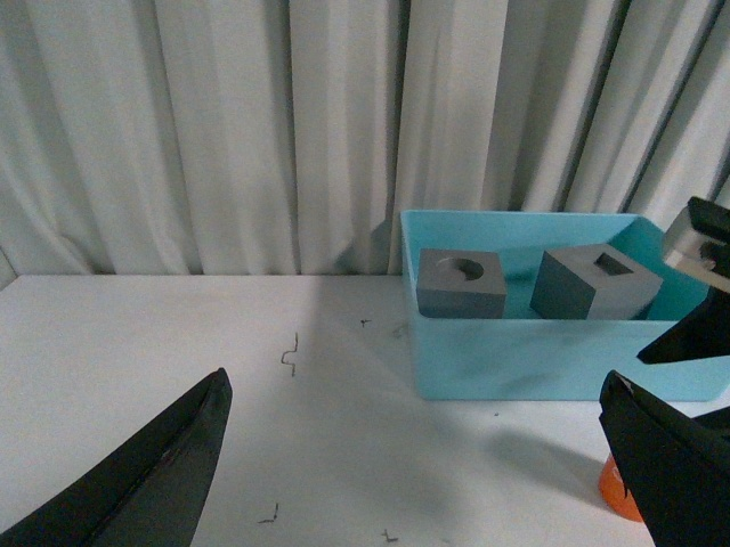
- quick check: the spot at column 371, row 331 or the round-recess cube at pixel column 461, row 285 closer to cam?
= round-recess cube at pixel column 461, row 285
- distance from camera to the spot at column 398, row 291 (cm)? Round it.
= 61
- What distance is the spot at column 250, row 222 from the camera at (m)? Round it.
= 0.58
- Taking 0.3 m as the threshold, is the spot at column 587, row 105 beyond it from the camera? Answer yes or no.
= Yes
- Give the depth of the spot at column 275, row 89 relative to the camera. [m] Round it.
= 0.49
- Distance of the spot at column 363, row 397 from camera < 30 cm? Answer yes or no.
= No
